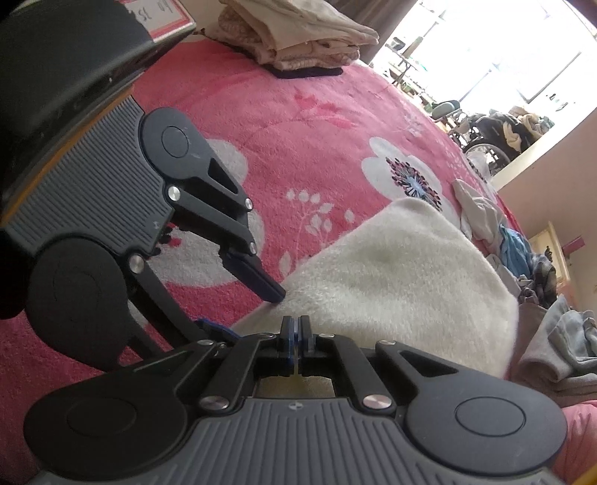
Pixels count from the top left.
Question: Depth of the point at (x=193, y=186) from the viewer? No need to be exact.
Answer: 135 millimetres.

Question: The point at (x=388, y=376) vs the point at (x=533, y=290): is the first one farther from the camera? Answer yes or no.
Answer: No.

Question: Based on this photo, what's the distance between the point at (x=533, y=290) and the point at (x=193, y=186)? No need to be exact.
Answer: 616 millimetres.

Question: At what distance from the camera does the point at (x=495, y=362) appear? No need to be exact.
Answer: 197 millimetres.

